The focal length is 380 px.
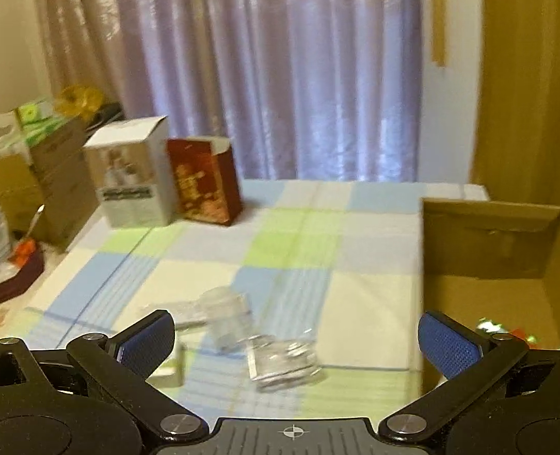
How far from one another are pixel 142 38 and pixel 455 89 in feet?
4.32

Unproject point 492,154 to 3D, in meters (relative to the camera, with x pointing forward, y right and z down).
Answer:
(0.690, 0.430, -0.147)

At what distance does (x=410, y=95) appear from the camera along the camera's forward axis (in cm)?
142.7

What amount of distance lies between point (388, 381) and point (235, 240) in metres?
0.36

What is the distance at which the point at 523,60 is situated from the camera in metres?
0.57

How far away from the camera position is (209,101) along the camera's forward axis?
1.57 metres

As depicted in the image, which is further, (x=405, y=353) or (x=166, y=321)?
(x=405, y=353)

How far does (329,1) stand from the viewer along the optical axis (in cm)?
129.9

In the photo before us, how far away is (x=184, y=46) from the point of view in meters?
1.44

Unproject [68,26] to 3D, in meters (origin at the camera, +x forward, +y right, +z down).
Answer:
(1.533, -1.068, -0.999)

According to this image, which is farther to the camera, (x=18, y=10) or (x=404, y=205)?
(x=18, y=10)

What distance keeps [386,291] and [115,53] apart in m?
1.63

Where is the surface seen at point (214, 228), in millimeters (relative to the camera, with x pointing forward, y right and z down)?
(699, -119, 3)

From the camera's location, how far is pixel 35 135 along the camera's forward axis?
114.1 centimetres

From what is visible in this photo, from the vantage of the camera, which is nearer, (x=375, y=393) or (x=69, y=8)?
(x=375, y=393)

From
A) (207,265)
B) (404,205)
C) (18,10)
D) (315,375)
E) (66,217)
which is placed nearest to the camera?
(315,375)

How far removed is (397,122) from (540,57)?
95.5 centimetres

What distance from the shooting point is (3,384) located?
2.49 inches

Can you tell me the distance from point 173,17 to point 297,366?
1.47m

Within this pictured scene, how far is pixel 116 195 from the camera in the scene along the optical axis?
0.68m

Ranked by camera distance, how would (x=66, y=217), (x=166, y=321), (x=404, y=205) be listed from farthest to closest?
(x=66, y=217), (x=404, y=205), (x=166, y=321)

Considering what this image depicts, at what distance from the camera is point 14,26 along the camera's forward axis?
145.7 cm

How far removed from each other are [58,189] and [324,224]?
1.04m
